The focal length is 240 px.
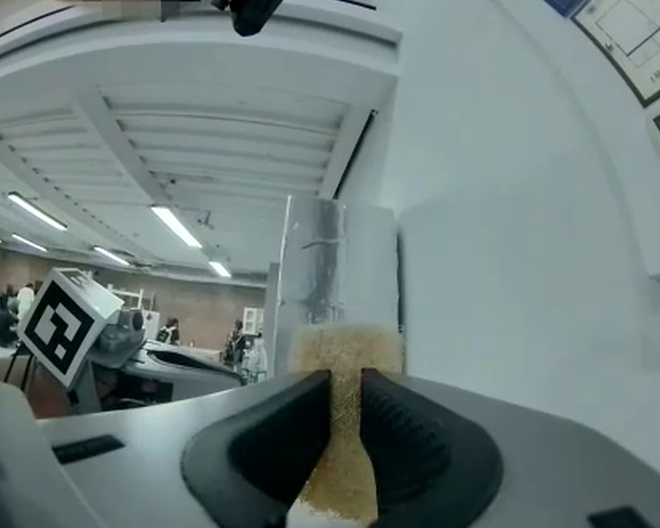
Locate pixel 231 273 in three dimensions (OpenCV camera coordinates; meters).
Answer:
(-2.212, 0.226, 5.259)

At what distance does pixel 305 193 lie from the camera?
2.42 meters

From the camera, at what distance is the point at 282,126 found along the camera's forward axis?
1.56 metres

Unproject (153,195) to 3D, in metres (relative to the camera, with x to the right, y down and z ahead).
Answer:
(-1.893, -0.711, 2.218)

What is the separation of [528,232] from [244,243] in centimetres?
393.2

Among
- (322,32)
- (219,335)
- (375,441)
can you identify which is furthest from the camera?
(219,335)

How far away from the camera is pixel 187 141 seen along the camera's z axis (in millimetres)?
1668

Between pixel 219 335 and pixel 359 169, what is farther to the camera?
pixel 219 335

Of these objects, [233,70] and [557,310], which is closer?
[557,310]

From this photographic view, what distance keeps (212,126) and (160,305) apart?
518.4cm

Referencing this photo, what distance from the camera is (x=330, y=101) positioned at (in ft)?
4.43

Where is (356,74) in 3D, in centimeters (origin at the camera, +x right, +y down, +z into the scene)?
(11.0, -86.1, 90.9)

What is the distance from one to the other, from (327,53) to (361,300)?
1.05 meters

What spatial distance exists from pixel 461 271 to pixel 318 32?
1.24 meters

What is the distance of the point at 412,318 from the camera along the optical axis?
67.0cm

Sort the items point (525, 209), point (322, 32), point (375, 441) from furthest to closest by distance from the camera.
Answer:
1. point (322, 32)
2. point (525, 209)
3. point (375, 441)

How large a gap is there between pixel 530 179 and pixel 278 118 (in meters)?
1.62

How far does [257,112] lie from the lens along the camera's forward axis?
4.731 ft

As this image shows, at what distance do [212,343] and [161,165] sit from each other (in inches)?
171.62

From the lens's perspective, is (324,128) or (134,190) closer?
(324,128)

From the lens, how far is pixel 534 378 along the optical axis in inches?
11.14

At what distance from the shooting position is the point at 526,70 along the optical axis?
289 mm

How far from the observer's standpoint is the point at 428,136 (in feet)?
2.17
